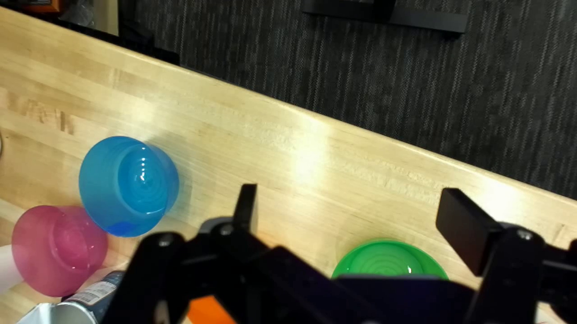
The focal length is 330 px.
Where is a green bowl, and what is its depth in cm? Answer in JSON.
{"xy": [387, 261], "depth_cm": 37.3}
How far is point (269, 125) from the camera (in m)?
0.39
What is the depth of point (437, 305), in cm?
8.5
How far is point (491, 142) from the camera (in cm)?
106.7
